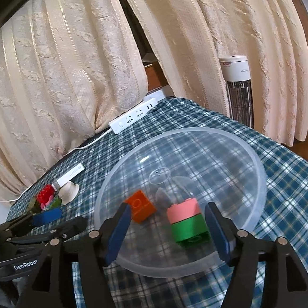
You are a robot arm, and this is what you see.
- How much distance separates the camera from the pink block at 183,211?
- 13.0 cm.
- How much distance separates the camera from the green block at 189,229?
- 11.3 cm.
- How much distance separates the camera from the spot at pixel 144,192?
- 21.7 cm.
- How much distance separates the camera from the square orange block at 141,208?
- 16.5 cm.
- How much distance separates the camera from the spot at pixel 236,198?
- 14.5 cm.
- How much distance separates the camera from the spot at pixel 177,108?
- 43.2 cm.
